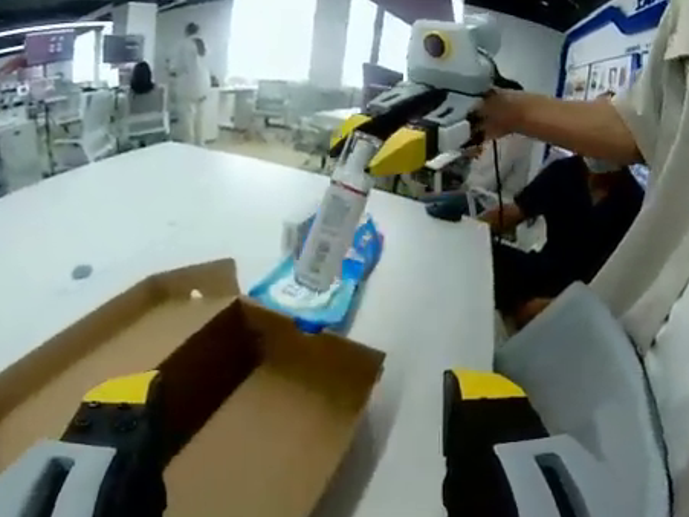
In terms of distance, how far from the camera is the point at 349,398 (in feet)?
1.036

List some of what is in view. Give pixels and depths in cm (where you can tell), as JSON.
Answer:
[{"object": "white table", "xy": [110, 213], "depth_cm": 55.4}, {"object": "white bottle", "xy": [338, 217], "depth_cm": 22.0}, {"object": "blue wipes pack", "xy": [336, 288]}, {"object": "open brown cardboard shoe box", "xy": [263, 442], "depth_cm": 26.2}]

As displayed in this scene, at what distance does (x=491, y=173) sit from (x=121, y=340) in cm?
189.1

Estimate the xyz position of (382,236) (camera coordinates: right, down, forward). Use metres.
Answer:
(0.073, -0.042, 0.614)

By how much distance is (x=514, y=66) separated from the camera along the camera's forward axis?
342.1cm

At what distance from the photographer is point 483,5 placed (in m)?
3.105

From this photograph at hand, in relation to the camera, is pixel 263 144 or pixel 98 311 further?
pixel 263 144

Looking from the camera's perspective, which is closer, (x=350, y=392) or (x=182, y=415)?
(x=182, y=415)

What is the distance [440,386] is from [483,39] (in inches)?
14.41

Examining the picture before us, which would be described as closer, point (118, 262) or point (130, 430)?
point (130, 430)

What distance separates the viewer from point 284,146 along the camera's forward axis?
4.144 meters

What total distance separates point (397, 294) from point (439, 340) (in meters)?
0.107

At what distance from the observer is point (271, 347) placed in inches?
12.65

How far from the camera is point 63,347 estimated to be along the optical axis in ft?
0.790

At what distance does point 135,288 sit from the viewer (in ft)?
1.116

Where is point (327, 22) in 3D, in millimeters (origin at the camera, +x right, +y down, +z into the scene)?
(-151, -3583, 3981)

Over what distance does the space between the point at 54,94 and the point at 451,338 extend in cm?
356.4

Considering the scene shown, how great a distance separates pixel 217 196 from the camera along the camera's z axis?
0.703 m
